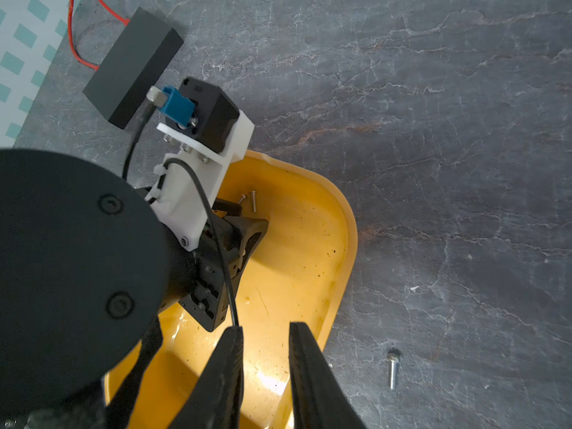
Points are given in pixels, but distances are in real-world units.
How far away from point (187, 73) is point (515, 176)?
0.386 metres

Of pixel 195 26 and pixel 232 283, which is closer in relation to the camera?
pixel 232 283

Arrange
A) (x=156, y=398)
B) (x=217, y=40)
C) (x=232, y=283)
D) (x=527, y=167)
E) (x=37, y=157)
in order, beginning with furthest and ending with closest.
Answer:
(x=217, y=40)
(x=156, y=398)
(x=527, y=167)
(x=232, y=283)
(x=37, y=157)

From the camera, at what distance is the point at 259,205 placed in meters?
0.258

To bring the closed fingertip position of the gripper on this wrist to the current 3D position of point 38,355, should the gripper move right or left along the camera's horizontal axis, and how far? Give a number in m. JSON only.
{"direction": "left", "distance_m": 0.047}

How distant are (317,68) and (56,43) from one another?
62.8 centimetres

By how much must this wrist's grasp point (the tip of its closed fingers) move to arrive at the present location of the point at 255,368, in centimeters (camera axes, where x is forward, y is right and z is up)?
(13.4, -2.2, -8.8)

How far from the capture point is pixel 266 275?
0.802 ft

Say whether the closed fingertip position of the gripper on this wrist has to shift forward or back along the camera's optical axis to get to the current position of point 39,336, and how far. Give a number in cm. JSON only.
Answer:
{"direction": "back", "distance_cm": 4.6}

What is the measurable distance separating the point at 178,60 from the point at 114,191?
1.188 feet

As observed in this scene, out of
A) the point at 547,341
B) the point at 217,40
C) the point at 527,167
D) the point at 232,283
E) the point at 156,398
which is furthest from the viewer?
the point at 217,40

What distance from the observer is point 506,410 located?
18.5 cm

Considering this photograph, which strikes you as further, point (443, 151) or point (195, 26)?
point (195, 26)

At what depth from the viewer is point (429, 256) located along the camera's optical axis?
0.214 m

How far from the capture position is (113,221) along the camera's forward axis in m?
0.067

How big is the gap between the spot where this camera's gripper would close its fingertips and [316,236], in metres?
0.149

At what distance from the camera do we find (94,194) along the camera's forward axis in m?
0.066

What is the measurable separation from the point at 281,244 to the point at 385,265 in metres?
0.097

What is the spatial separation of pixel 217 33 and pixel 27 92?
485 millimetres

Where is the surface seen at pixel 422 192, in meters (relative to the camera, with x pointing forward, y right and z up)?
(0.224, 0.119, 0.019)

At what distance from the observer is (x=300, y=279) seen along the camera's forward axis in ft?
0.772

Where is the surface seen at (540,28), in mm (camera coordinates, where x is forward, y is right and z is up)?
(223, 220, 151)

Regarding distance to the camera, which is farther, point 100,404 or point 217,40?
point 217,40

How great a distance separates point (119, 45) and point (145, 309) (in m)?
0.458

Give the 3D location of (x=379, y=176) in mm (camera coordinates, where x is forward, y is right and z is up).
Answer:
(236, 88, 34)

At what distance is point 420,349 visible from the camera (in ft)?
0.668

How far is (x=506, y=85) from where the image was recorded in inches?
8.76
